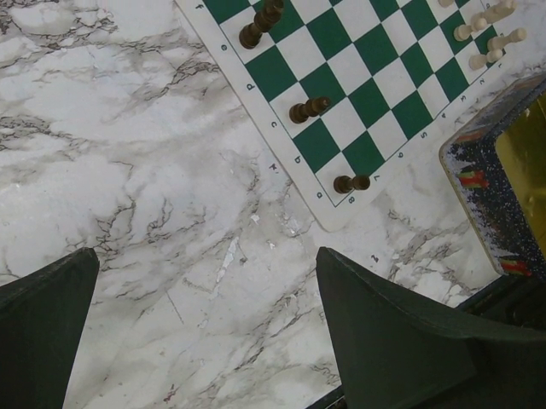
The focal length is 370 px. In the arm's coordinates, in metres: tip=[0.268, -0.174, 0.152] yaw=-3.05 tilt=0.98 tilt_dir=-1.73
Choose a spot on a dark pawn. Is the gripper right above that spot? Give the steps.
Dark pawn: at (306, 110)
Going straight down, the gripper lands at: (150, 244)
Offset right in the picture: about 0.121 m
Offset up in the picture: about 0.108 m
Picture right, in the arm's axes = (cos(yaw), sin(yaw)) = (cos(-3.05), sin(-3.05)) = (-0.996, -0.091)
Picture up, in the arm's axes = (-sin(yaw), cos(yaw)) = (0.091, -0.996)
Move = offset right * picture right + offset up * picture up = 0.121 * (-0.996, -0.091) + 0.108 * (0.091, -0.996) = (-0.111, -0.119) m
New position = tip + move = (0.268, -0.174) + (-0.111, -0.119) = (0.157, -0.293) m
Length of the move = sqrt((-0.111)^2 + (-0.119)^2) = 0.163 m
Lined up (within 0.02 m)? 0.163 >= 0.02, so no
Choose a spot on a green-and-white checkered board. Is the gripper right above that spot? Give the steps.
Green-and-white checkered board: at (369, 53)
Going straight down, the gripper lands at: (150, 244)
Offset right in the picture: about 0.205 m
Offset up in the picture: about 0.179 m
Picture right, in the arm's axes = (cos(yaw), sin(yaw)) = (cos(-3.05), sin(-3.05)) = (-0.996, -0.091)
Picture up, in the arm's axes = (-sin(yaw), cos(yaw)) = (0.091, -0.996)
Move = offset right * picture right + offset up * picture up = 0.205 * (-0.996, -0.091) + 0.179 * (0.091, -0.996) = (-0.188, -0.197) m
New position = tip + move = (0.268, -0.174) + (-0.188, -0.197) = (0.080, -0.371) m
Length of the move = sqrt((-0.188)^2 + (-0.197)^2) = 0.272 m
Lined up (within 0.02 m)? 0.272 >= 0.02, so no
